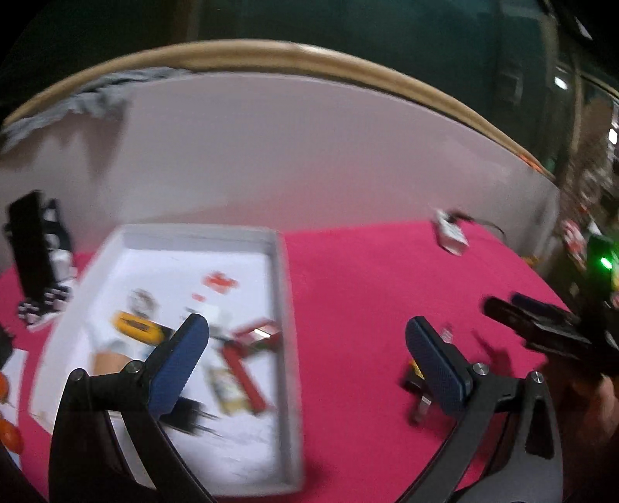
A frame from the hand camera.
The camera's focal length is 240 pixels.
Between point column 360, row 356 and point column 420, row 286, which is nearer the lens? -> Point column 360, row 356.
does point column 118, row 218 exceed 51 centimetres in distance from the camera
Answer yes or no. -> No.
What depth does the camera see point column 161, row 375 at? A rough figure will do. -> 7 centimetres.
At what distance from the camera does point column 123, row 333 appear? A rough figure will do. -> 19 centimetres.
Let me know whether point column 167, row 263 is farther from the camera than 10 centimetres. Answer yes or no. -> Yes.
